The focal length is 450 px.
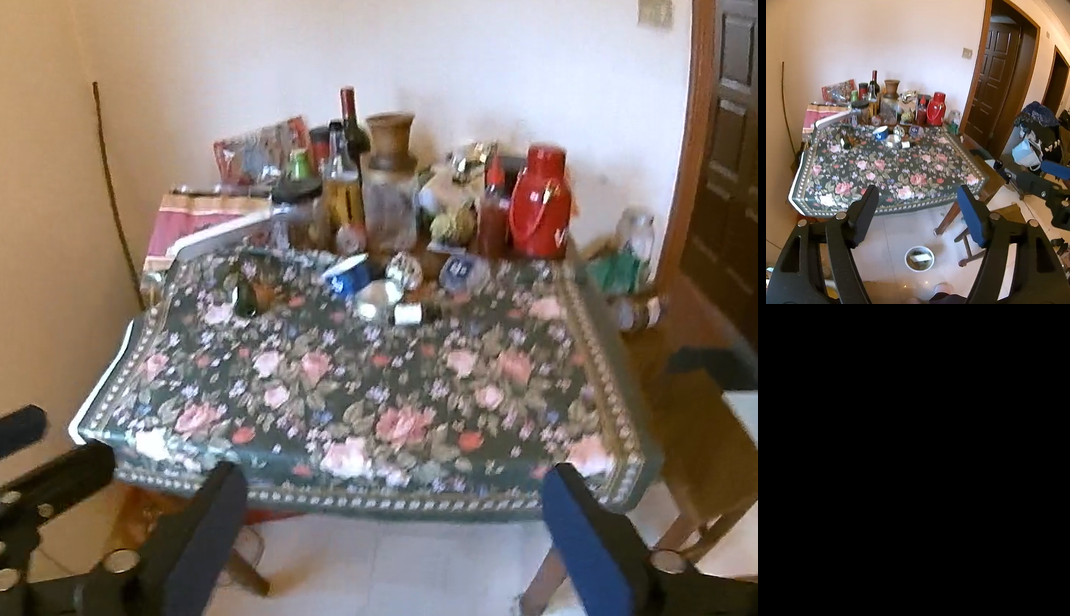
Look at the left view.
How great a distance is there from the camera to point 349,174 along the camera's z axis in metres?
0.843

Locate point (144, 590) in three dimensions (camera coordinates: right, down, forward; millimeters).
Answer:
(-47, 54, 66)

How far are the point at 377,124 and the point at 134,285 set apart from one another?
0.951 metres

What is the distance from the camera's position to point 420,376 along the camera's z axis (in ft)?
1.792

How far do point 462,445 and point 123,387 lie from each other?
49.0 centimetres

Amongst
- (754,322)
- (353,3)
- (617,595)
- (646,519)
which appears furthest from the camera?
(754,322)

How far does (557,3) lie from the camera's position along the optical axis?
753 mm

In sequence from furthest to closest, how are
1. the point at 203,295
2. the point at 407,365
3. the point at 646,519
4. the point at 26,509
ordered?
the point at 646,519 > the point at 203,295 > the point at 407,365 > the point at 26,509

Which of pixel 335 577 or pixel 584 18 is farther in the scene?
pixel 335 577

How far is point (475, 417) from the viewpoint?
482mm

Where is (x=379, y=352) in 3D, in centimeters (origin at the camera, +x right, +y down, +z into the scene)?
(0.0, 6.0, 59.0)

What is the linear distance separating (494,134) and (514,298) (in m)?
0.495

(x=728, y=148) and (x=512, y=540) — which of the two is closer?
(x=512, y=540)

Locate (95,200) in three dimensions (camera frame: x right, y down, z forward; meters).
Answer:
(-0.798, -0.325, 1.061)

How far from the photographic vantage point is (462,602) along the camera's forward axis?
0.911 m

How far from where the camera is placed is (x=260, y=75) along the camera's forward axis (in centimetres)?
94.4

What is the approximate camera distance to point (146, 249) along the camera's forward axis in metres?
1.240

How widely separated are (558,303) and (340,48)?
2.382ft

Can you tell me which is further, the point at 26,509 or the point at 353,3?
the point at 353,3

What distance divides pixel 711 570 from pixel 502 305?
1.038 m

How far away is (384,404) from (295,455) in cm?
11.9

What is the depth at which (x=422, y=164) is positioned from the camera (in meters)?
1.033

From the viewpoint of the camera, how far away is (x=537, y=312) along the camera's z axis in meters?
0.629
